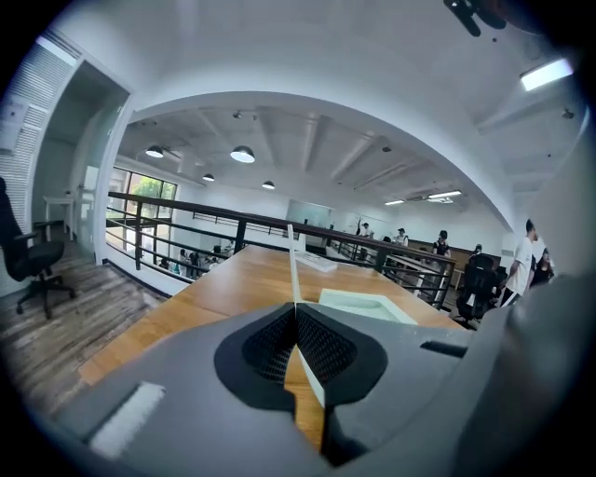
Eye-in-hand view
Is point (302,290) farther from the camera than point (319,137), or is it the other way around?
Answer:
Point (319,137).
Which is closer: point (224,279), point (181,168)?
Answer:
Point (224,279).
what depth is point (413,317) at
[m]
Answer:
Approx. 0.39 m.
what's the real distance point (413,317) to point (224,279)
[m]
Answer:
Approx. 0.70 m.
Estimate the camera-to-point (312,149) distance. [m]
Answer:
Approx. 4.64 m.
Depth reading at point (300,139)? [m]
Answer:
Approx. 4.12 m.
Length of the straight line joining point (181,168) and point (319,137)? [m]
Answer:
Approx. 4.73 m.
